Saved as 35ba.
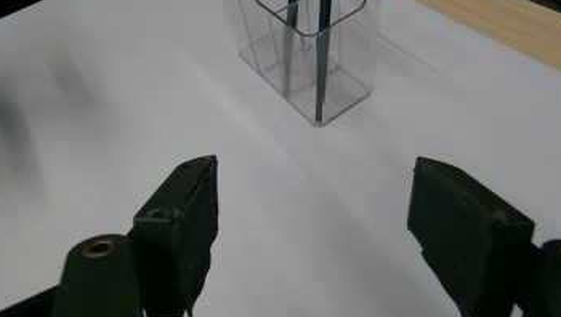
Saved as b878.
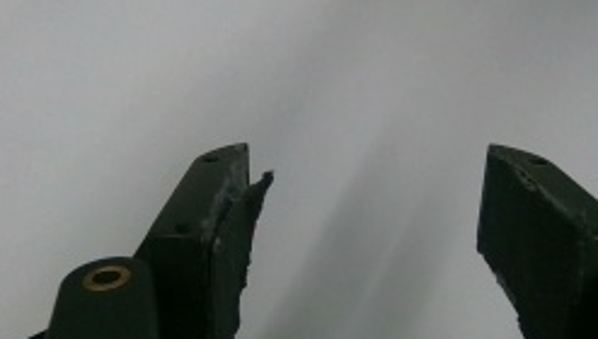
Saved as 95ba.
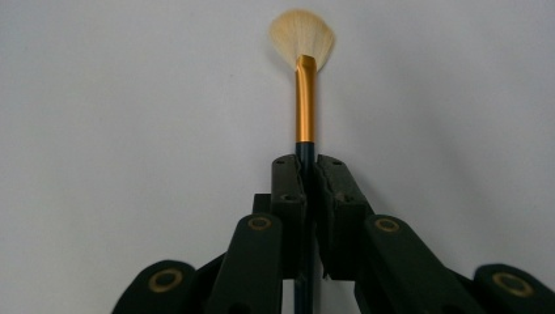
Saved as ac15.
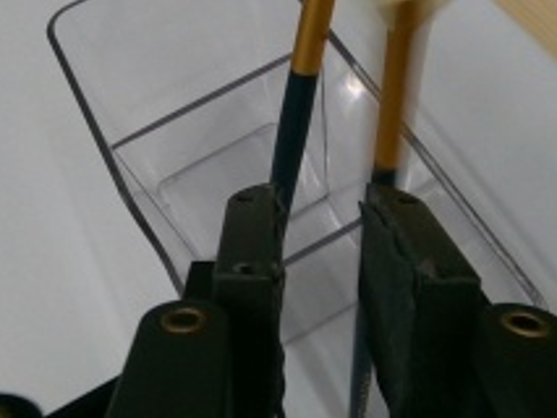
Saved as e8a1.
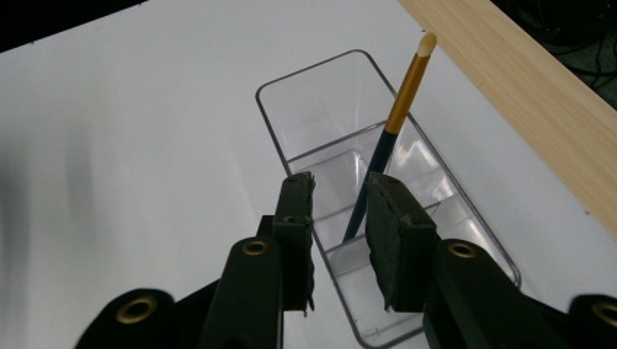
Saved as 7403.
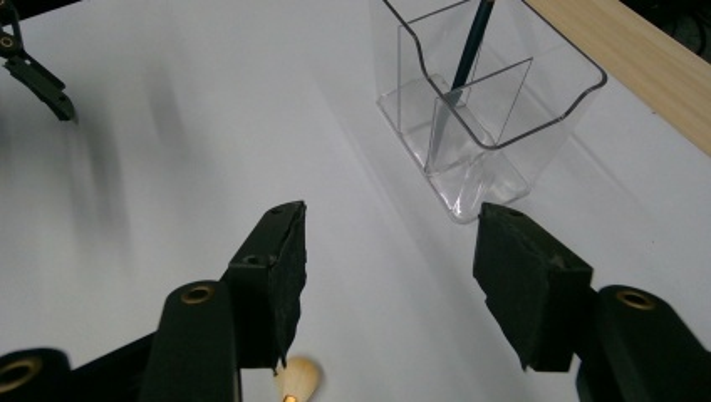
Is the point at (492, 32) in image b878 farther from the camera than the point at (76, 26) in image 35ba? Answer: No.
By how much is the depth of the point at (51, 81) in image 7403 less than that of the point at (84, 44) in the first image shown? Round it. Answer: 18 centimetres.
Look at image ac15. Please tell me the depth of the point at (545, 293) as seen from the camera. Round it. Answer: 21 centimetres.
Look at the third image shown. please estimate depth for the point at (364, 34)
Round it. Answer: 12 centimetres.
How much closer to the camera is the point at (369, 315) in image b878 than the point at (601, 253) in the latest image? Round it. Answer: 6 centimetres.
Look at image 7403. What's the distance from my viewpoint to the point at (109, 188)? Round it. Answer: 28 centimetres.
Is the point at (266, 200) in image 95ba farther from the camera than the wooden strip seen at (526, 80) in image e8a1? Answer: No.
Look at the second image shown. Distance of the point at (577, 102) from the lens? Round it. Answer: 20 centimetres.
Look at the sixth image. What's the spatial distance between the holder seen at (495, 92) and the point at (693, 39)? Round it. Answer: 180 centimetres.
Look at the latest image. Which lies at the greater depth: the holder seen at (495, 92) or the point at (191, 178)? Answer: The point at (191, 178).
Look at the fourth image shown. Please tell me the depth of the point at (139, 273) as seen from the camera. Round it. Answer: 22 centimetres.
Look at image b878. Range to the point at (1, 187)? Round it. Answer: 19 centimetres.
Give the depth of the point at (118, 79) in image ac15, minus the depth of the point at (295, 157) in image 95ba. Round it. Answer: 8 centimetres.
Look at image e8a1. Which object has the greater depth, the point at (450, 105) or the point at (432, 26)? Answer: The point at (432, 26).
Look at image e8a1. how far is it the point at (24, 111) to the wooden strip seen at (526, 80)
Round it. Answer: 49 centimetres.
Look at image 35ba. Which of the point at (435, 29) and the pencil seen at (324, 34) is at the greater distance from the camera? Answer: The point at (435, 29).
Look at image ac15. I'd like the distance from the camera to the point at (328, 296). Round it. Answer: 21 centimetres.
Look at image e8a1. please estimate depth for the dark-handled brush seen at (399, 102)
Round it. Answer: 14 centimetres.
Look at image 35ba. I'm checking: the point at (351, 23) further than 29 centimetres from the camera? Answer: No.
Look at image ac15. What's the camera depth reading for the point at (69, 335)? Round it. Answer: 22 centimetres.
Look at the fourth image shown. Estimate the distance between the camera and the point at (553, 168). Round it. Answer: 23 centimetres.
